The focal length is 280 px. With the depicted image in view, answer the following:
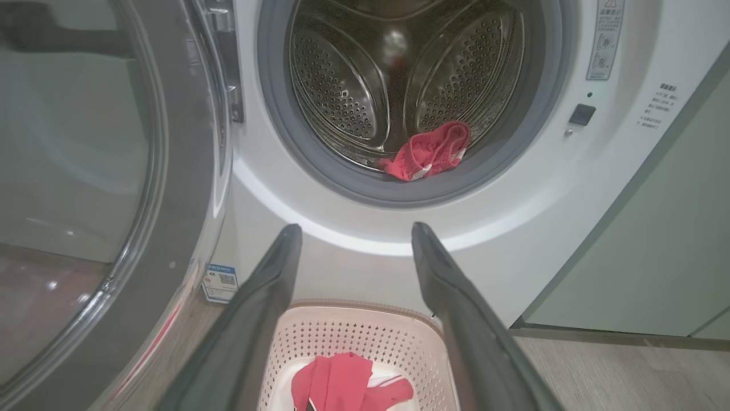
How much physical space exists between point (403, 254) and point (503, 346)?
402 mm

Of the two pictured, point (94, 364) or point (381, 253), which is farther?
point (381, 253)

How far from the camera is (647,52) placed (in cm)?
27.0

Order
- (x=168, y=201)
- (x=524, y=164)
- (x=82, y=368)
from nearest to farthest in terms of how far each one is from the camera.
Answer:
(x=82, y=368) → (x=168, y=201) → (x=524, y=164)

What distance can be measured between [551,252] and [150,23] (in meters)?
0.533

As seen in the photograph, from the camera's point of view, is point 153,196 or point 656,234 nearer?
point 153,196

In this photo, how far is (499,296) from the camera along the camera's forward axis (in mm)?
510

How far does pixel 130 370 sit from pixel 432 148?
431 millimetres

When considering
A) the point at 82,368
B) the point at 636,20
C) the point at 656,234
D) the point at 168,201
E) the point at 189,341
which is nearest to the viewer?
the point at 82,368

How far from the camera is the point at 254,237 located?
1.493 feet

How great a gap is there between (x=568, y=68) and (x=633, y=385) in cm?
73.0

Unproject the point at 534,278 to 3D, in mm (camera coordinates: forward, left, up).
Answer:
(476, -290, -107)

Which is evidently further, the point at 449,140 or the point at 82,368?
the point at 449,140

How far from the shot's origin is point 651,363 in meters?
0.645

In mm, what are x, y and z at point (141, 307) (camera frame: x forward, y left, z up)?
(201, 167, -68)

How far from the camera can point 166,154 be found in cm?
20.9

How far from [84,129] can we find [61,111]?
1.40 inches

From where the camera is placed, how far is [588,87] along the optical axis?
1.018ft

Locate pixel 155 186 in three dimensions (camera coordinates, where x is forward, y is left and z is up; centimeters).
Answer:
(22.7, 17.4, 2.4)

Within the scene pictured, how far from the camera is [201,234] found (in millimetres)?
202

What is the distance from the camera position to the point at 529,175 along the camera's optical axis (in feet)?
1.250

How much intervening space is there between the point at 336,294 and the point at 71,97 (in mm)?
490

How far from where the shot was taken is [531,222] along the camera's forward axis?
0.403 meters
